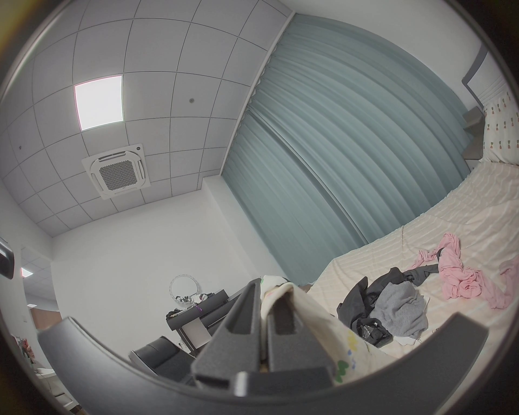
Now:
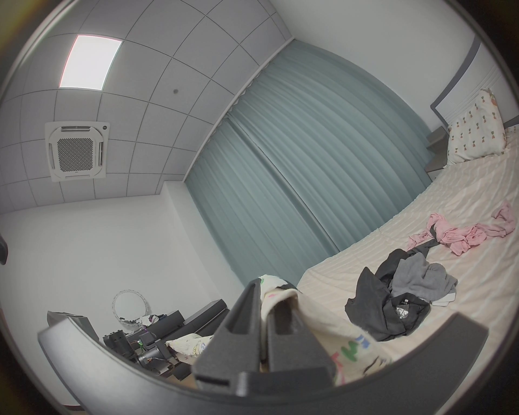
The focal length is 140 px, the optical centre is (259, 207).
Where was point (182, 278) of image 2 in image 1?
[227, 261]
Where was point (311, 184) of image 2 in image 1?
[338, 173]
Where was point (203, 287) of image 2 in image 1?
[245, 268]
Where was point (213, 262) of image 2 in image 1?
[253, 246]
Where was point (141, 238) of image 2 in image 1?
[190, 230]
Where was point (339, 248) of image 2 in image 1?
[367, 240]
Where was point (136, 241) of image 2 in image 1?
[186, 234]
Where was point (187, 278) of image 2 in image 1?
[231, 261]
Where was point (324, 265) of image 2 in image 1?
[347, 258]
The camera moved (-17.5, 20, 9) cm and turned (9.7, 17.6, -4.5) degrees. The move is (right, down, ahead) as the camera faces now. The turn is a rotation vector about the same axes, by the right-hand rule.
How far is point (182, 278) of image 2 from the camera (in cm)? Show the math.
Same point in image 1: (227, 261)
Lens distortion: too large to triangulate
Depth ≈ 196.9 cm
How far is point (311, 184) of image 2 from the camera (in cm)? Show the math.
Same point in image 1: (338, 173)
Lens distortion: too large to triangulate
Depth ≈ 149.1 cm
